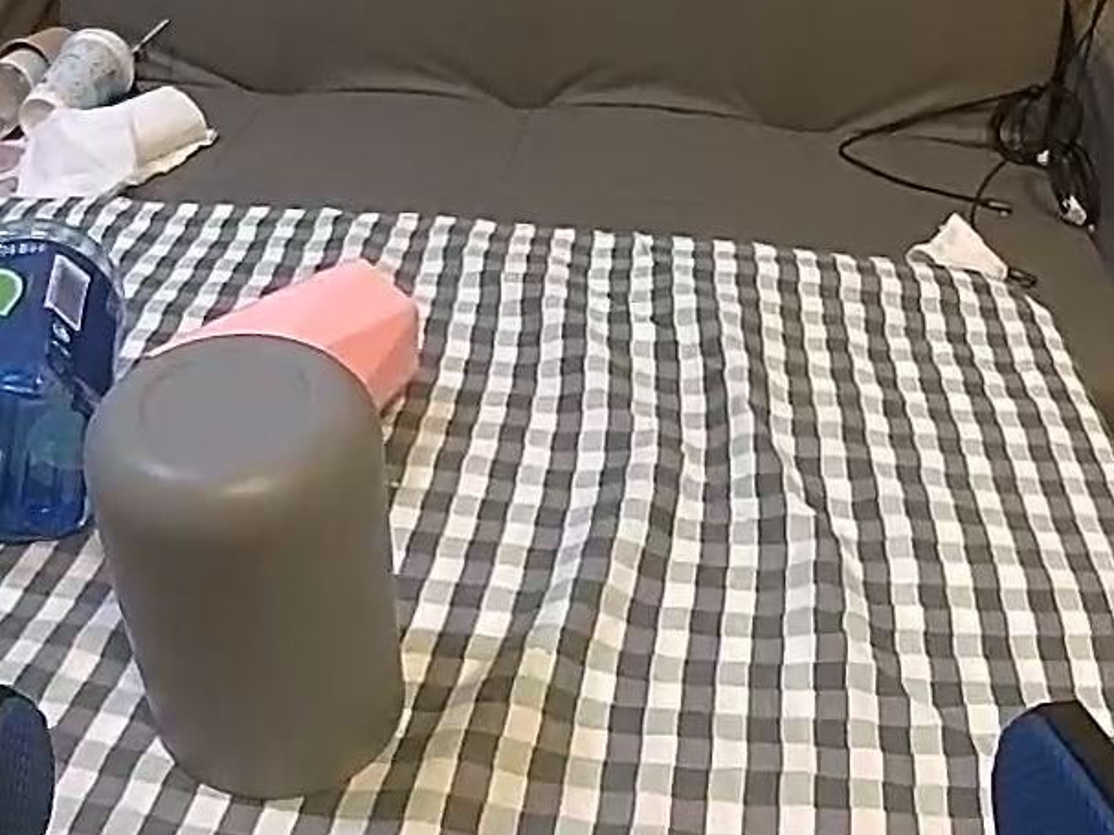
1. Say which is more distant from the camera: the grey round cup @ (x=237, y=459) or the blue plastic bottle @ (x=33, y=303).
The blue plastic bottle.
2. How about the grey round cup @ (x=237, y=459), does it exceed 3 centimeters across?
Yes.
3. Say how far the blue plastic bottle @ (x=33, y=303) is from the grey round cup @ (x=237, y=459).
6.3 inches.
